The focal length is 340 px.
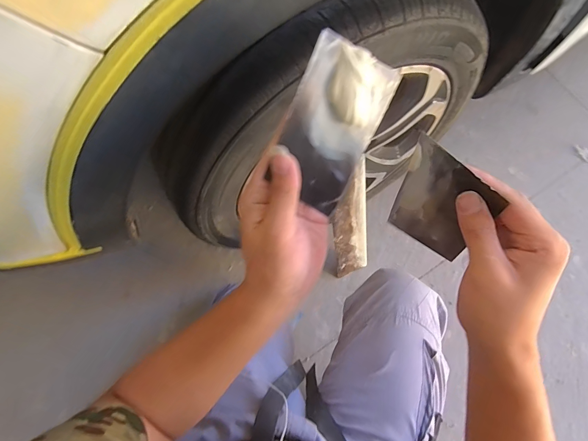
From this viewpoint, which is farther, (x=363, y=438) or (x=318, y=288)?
(x=318, y=288)

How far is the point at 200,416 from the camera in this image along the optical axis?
0.367m

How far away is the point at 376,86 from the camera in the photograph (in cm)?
24.7

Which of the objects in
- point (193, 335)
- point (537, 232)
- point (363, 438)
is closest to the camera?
point (537, 232)

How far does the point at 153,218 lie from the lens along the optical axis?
97.5 centimetres

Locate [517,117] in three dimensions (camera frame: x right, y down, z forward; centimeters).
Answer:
(74.6, -34.2, 105.6)

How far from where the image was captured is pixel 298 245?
0.256m

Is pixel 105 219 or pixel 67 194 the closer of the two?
pixel 67 194

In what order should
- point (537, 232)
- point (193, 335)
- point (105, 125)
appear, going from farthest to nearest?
1. point (193, 335)
2. point (105, 125)
3. point (537, 232)

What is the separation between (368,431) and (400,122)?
0.513m

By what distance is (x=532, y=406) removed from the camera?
0.236m

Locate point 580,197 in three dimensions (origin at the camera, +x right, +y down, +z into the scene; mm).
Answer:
(872, -70, 949)

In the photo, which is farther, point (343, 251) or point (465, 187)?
point (343, 251)

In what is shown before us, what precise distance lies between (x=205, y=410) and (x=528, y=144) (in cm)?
116.8

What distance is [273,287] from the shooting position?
0.263 m

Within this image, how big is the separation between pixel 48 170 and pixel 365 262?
72.4 cm

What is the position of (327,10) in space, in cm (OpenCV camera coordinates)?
(3.9, -23.6, 37.8)

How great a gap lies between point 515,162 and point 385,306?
776 mm

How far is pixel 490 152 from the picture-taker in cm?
102.1

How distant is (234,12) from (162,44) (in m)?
0.057

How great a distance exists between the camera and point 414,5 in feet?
1.296

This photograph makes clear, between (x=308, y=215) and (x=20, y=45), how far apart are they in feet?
0.701

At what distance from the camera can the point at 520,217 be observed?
218mm
